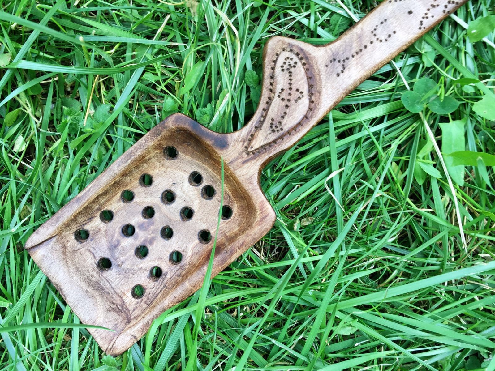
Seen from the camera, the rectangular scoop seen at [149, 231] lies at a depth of 0.32 m.
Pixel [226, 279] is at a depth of 0.33 m.
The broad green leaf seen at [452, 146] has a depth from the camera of 0.32 m.
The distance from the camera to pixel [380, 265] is 0.34 m.
